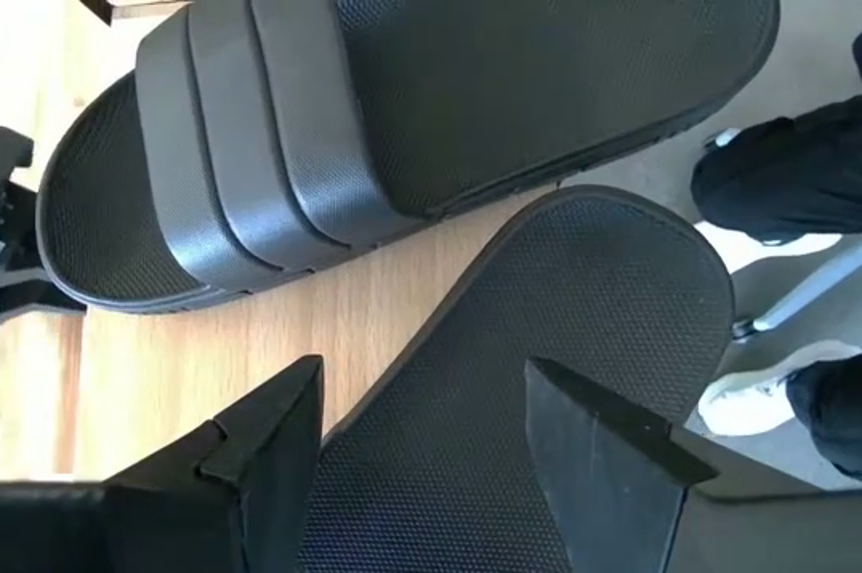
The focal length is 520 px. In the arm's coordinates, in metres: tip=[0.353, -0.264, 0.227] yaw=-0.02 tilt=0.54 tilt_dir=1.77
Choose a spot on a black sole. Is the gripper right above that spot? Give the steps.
Black sole: at (486, 344)
Where the gripper would land: (442, 384)
Offset right in the image ≈ 0.016 m
Offset up in the image ≈ 0.013 m
Image right, in the arm's axes = (cos(yaw), sin(yaw)) = (cos(-0.02), sin(-0.02)) = (1.000, -0.020)
Image up, in the arm's axes = (-sin(yaw), cos(yaw)) = (0.020, 1.000)
Move = offset right * image right + offset up * image up = 0.016 * (1.000, -0.020) + 0.013 * (0.020, 1.000) = (0.016, 0.013) m
Target = tip + move = (0.353, -0.264) + (0.016, 0.013) = (0.369, -0.251) m
Distance to move = sqrt(0.016^2 + 0.013^2) = 0.021 m
Lined up (within 0.02 m)? 0.021 >= 0.02, so no
